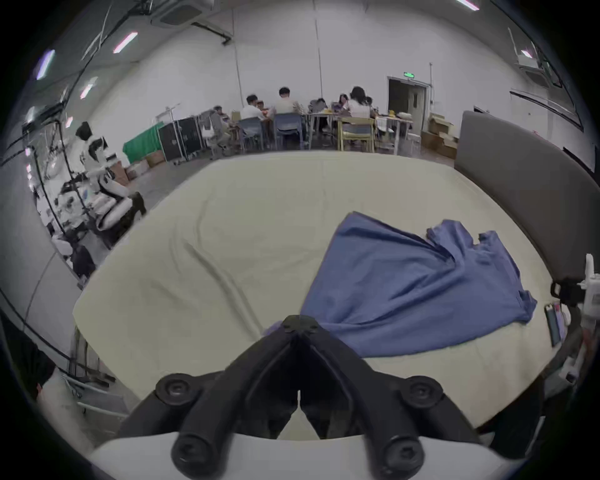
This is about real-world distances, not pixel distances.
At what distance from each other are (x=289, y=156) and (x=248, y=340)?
3.655 ft

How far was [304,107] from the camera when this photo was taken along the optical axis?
450.3 centimetres

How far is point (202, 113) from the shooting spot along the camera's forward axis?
98.79 inches

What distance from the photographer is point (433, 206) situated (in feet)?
1.832

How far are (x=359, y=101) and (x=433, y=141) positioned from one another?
370.2 centimetres

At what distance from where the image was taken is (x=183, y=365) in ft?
0.734

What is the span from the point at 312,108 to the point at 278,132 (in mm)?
1645

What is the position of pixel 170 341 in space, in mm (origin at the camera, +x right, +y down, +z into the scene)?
(-259, 202, 255)

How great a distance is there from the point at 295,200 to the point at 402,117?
3.083m

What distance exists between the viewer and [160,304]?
318 mm

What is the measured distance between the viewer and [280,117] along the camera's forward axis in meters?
2.451

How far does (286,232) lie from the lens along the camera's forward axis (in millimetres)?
488

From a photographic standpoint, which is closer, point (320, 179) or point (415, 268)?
point (415, 268)

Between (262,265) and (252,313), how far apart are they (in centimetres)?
12.1

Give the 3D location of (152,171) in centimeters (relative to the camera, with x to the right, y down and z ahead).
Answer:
(-516.3, -243.2, 448.5)

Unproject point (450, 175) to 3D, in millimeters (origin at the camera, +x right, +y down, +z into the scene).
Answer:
(986, -428, 839)

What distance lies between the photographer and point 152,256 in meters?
0.449

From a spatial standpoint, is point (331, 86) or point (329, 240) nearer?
point (329, 240)

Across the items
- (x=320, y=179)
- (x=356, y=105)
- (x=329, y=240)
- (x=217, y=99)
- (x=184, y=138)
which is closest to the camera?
(x=329, y=240)

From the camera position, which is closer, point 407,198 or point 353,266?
point 353,266

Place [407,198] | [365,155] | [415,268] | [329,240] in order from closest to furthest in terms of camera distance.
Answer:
[415,268]
[329,240]
[407,198]
[365,155]

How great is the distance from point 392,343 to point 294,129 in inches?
123.94

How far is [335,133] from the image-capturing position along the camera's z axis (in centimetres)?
355.0
